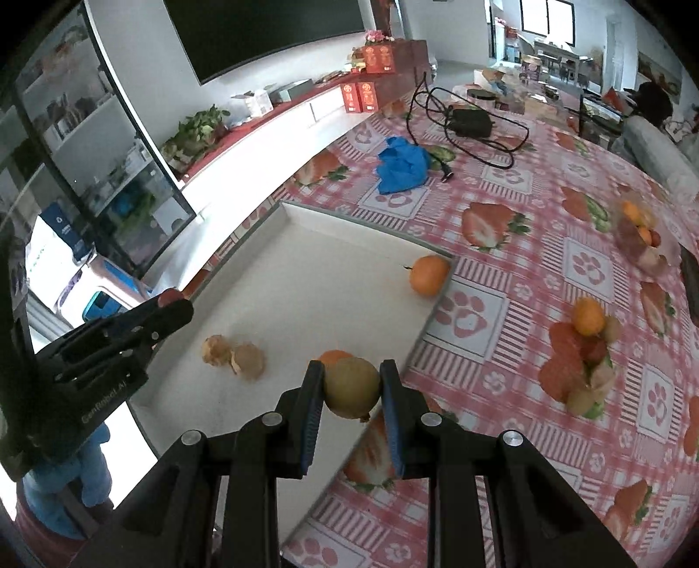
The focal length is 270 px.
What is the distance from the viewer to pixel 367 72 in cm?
179.8

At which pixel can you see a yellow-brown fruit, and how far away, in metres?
[351,385], 0.102 metres

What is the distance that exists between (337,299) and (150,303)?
16.0cm

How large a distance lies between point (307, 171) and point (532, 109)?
31.66 inches

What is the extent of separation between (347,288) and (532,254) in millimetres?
197

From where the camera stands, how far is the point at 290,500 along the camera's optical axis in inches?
6.16

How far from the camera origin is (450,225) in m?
0.274

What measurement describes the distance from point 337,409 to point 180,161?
1687 mm

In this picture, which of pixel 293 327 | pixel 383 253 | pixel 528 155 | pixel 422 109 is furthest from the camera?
pixel 422 109

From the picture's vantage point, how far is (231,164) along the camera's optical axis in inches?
53.22

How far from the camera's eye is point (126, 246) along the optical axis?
1038 mm

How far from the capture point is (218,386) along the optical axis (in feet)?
0.710

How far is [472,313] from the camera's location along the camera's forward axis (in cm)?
21.7

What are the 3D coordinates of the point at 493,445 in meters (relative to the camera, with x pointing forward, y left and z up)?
(0.067, -0.044, -0.046)

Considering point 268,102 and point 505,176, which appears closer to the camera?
point 505,176

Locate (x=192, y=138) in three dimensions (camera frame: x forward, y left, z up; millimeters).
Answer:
(1164, 931, 929)

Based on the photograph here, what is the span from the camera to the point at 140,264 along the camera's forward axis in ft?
3.733

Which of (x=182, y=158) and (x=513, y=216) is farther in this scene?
(x=182, y=158)

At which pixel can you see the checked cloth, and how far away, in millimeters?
(515,205), 275 millimeters
